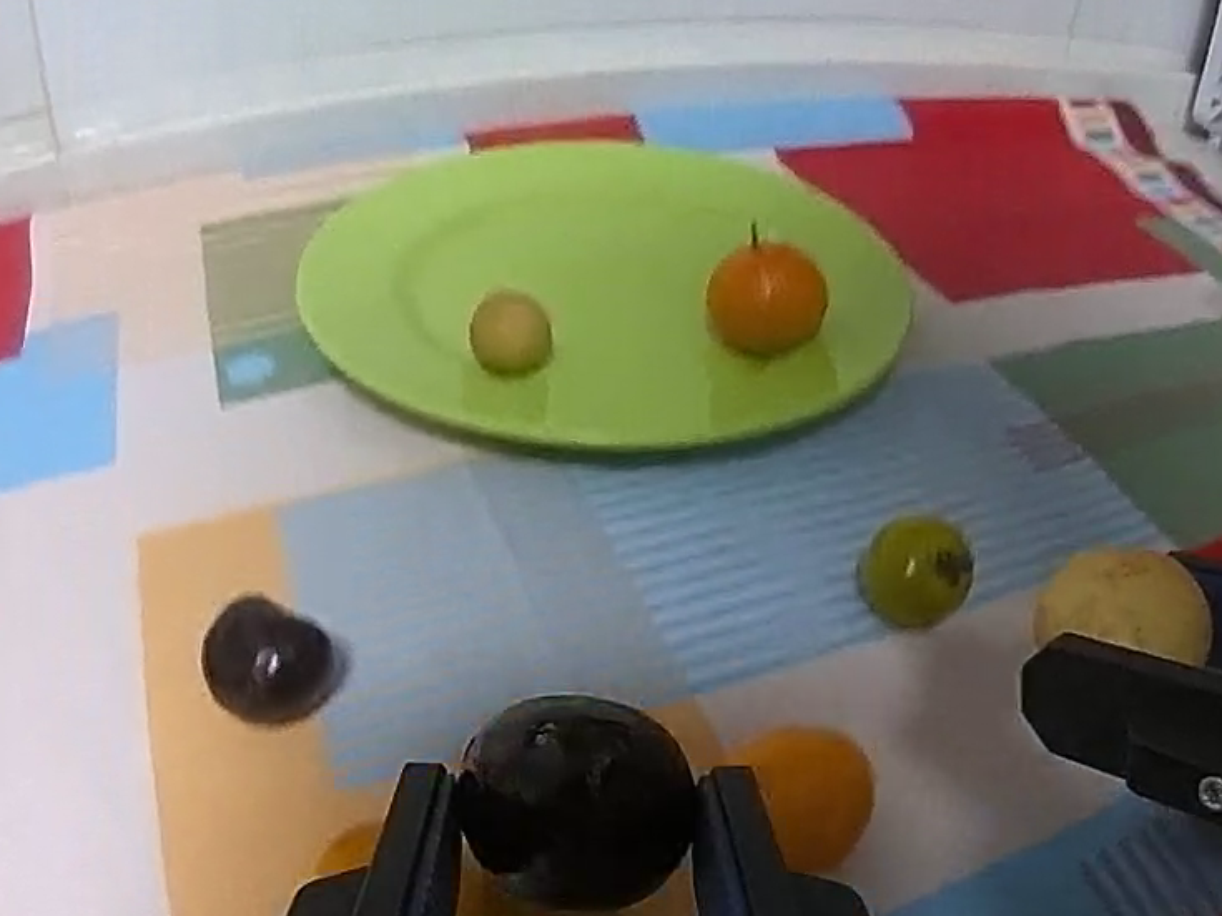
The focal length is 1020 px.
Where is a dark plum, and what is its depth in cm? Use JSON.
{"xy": [576, 805], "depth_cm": 10.5}
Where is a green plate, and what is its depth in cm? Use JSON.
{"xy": [423, 273], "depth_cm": 36.9}
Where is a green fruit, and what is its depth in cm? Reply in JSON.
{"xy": [916, 572], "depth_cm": 24.0}
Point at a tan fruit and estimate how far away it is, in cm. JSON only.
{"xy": [1124, 609], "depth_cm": 13.7}
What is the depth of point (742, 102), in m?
0.49
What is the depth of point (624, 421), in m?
0.29
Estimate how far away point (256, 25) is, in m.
0.40
